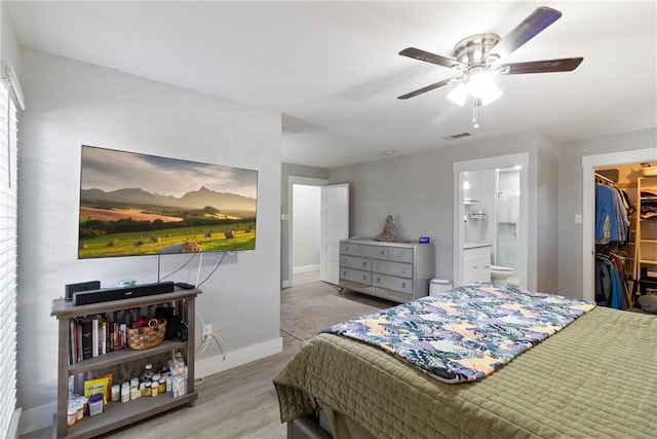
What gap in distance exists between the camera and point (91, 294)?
68.9 inches

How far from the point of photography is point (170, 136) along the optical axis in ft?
7.68

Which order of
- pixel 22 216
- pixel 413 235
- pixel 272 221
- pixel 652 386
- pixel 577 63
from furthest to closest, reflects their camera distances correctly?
pixel 413 235 → pixel 272 221 → pixel 22 216 → pixel 577 63 → pixel 652 386

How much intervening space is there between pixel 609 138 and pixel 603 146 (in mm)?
103

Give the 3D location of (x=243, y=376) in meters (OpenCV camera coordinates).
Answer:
(-0.71, 1.31, 2.51)

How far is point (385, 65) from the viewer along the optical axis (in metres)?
2.02

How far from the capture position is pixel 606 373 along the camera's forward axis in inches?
44.5

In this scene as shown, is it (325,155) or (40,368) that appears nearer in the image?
(40,368)

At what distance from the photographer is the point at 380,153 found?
15.6 feet

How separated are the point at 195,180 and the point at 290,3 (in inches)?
56.3

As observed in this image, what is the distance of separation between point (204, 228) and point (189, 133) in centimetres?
79

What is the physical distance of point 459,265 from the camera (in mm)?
4086

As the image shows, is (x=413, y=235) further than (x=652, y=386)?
Yes

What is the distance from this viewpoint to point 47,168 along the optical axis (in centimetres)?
188

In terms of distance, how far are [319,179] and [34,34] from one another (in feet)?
15.3

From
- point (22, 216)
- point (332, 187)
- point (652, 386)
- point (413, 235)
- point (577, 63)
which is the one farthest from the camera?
point (332, 187)

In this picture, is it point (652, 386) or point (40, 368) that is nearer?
point (652, 386)

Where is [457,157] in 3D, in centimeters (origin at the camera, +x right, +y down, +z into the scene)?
(178, -85, 414)

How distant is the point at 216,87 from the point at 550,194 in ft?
12.9

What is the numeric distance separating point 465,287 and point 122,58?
2.99m

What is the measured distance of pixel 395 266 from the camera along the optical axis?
445 centimetres

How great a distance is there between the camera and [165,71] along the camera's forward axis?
84.0 inches

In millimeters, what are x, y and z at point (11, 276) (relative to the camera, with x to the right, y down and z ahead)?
(-1744, 311, 1654)
